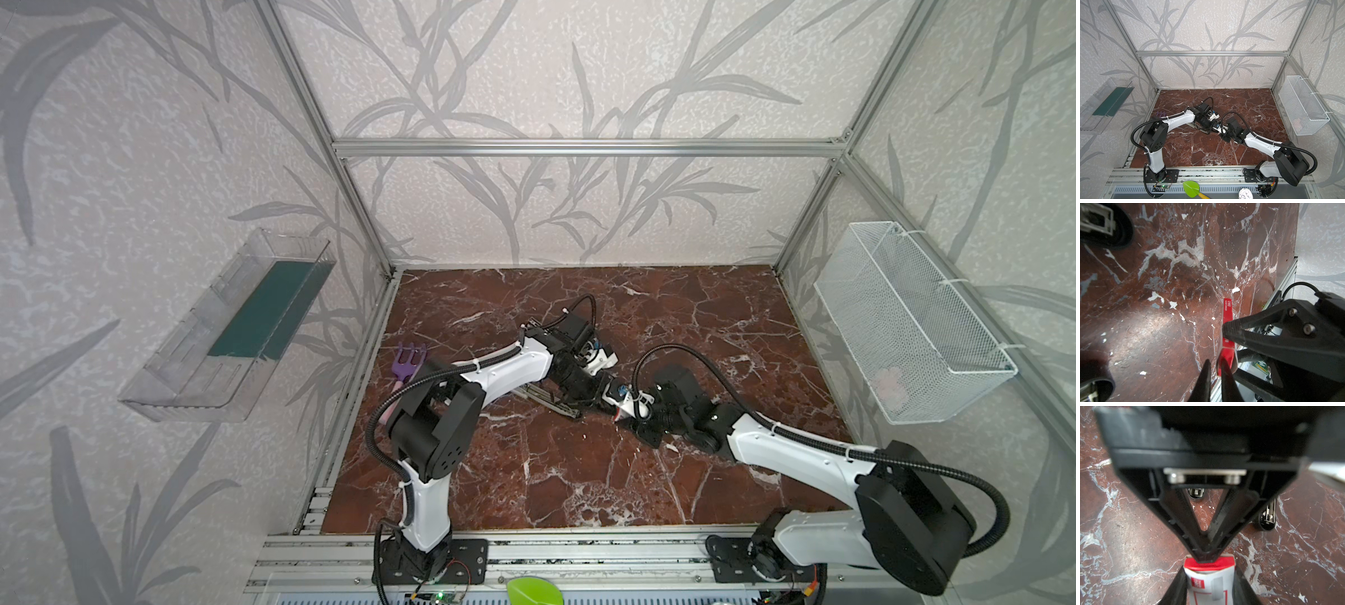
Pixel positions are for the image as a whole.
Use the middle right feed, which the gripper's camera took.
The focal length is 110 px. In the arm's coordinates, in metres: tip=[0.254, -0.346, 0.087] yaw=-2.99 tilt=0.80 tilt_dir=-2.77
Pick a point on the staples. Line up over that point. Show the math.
Staples: at (1227, 313)
Where the gripper would land: (1172, 329)
Error right in the picture ≈ 0.029 m
Error up in the picture ≈ 0.033 m
Picture right, in the arm's axes = (cos(yaw), sin(yaw)) = (cos(-2.99), sin(-2.99)) = (-0.989, -0.151)
Picture up, in the arm's axes = (-sin(yaw), cos(yaw)) = (0.151, -0.989)
Move = error right · picture right + error up · picture up = 0.029 · (-0.989, -0.151) + 0.033 · (0.151, -0.989) = (-0.024, -0.037) m
New position = tip + move = (0.254, -0.346) + (-0.024, -0.037) = (0.230, -0.383) m
Length of the move = √((-0.024)² + (-0.037)²) = 0.044 m
Lined up before moving (within 0.02 m)? 0.044 ≥ 0.02, so no
